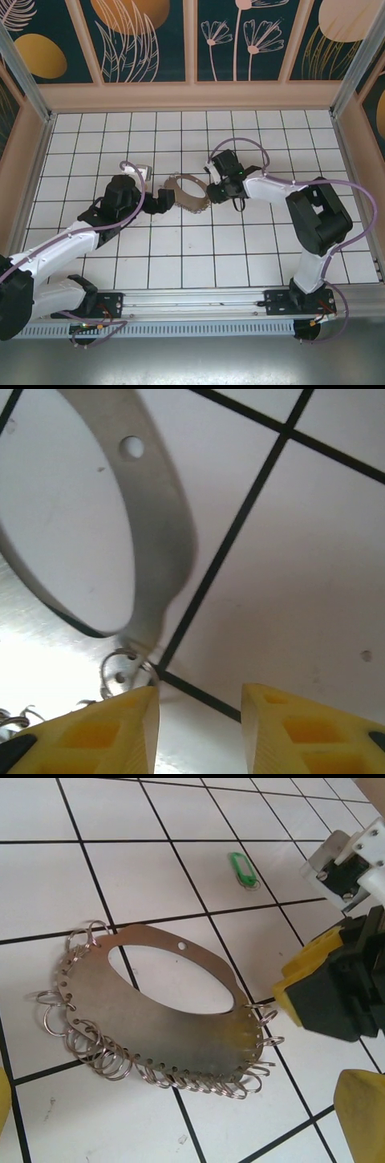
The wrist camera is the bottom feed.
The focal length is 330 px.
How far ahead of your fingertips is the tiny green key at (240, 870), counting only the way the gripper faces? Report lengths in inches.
Measured along the approach axis, the fingertips are short of the tiny green key at (240, 870) by 12.5 inches.
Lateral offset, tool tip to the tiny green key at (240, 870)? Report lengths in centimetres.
The horizontal offset in the image from the tool tip to the tiny green key at (240, 870) is 8.0 centimetres to the right.
